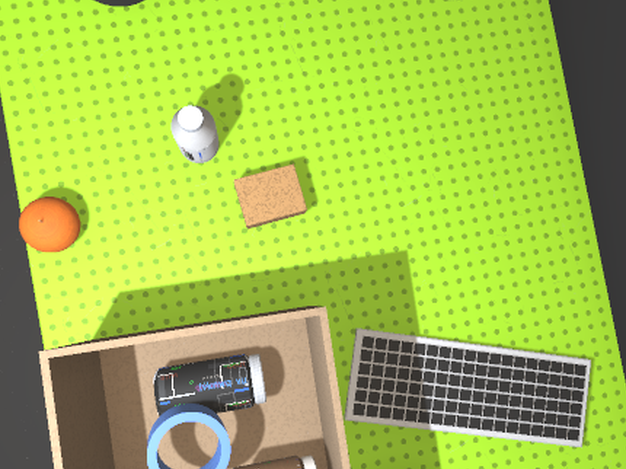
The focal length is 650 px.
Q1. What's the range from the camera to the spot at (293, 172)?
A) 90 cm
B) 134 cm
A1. A

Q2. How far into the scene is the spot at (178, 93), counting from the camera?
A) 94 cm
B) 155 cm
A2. A

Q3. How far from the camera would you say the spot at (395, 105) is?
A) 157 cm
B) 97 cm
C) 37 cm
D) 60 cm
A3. B

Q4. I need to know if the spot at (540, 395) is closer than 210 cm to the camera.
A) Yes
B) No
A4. A

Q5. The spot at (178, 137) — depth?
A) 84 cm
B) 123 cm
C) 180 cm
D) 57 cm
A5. A

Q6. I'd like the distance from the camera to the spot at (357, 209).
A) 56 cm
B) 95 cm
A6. B

